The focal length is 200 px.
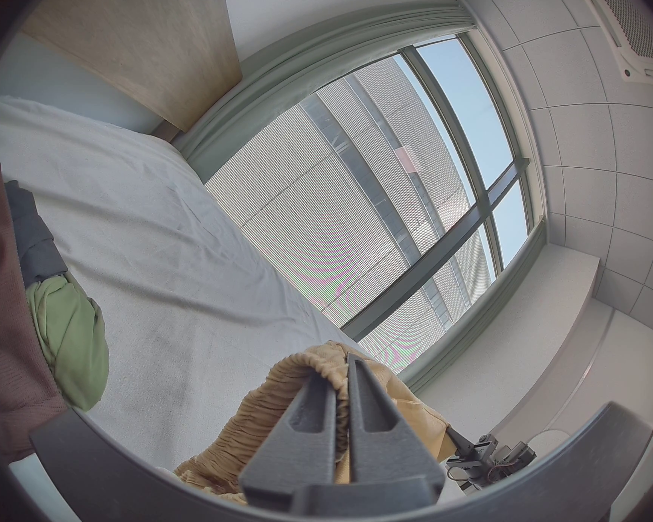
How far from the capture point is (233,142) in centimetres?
78.8

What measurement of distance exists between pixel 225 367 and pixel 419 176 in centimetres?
148.8

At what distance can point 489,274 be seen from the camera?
1.669 metres

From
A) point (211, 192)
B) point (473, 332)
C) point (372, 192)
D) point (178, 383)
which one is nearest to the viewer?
point (178, 383)

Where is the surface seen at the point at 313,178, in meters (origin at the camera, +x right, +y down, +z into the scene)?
(-0.078, -0.475, 1.065)

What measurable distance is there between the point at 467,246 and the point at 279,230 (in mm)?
1538

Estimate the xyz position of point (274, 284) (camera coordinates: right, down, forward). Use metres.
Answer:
(-0.222, 0.098, 0.817)

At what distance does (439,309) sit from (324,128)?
1.662 m

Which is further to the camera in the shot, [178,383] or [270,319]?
[270,319]

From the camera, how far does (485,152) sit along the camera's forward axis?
52.59 inches

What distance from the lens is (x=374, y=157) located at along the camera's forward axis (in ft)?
3.679

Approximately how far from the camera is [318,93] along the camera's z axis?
36.35 inches

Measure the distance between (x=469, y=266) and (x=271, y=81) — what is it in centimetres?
199.8

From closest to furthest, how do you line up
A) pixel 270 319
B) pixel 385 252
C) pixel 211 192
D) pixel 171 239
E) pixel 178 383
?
pixel 178 383
pixel 171 239
pixel 270 319
pixel 211 192
pixel 385 252

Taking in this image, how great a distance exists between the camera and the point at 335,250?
1231 mm

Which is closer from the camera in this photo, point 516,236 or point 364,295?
point 364,295

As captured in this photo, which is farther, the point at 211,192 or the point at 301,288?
the point at 301,288

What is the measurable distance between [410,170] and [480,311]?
1.471m

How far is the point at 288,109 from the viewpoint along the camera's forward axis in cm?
82.0

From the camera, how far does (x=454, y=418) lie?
1242mm

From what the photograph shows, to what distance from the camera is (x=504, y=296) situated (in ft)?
5.216

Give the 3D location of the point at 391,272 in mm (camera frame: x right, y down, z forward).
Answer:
(487, 86, 1408)

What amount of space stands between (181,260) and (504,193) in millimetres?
2282
